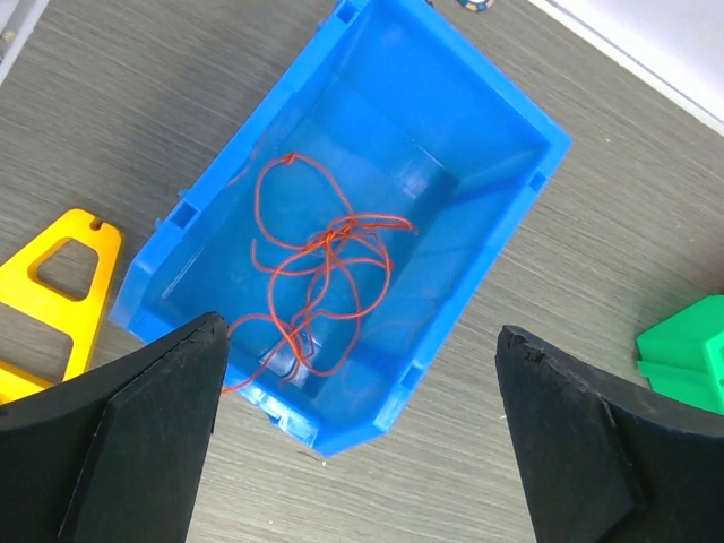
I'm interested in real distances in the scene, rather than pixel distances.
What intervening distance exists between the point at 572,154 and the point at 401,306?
22.6cm

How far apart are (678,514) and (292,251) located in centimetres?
30.5

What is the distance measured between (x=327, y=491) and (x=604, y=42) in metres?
0.450

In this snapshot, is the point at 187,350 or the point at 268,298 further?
the point at 268,298

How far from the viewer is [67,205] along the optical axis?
0.315 meters

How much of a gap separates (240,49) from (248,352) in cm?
21.4

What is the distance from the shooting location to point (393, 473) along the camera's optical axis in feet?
1.213

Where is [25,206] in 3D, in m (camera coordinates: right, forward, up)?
(-0.212, 0.309, 0.041)

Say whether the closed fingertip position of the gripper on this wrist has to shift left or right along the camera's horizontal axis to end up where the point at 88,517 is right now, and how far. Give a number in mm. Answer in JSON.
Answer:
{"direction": "left", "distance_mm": 42}

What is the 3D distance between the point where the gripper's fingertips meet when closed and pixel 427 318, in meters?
0.129

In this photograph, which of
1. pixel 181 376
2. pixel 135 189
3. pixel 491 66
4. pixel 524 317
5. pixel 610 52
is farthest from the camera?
pixel 610 52

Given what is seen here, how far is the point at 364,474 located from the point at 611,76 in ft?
1.327

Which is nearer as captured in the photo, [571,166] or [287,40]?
[287,40]

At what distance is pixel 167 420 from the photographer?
0.105 meters

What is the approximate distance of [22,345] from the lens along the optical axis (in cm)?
30.5

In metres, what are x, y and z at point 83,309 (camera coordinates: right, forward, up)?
(-0.171, 0.302, -0.023)

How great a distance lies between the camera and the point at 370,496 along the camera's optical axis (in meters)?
0.365

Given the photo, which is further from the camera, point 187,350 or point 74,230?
point 74,230

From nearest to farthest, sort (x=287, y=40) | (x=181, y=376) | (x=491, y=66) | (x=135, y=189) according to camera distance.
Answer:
1. (x=181, y=376)
2. (x=491, y=66)
3. (x=135, y=189)
4. (x=287, y=40)

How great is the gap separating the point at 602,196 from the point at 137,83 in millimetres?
383

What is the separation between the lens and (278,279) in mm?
347

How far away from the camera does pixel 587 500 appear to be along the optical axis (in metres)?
0.087

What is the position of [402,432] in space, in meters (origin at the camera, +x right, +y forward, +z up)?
(0.031, 0.373, -0.123)

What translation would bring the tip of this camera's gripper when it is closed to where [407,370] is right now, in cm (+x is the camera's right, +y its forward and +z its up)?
(2.5, 10.8, -3.3)

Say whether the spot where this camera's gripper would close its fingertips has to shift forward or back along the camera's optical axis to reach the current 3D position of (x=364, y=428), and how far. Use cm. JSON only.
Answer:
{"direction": "forward", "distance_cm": 10.7}

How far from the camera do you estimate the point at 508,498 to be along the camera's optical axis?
0.396 metres

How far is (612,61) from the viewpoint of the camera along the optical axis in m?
0.438
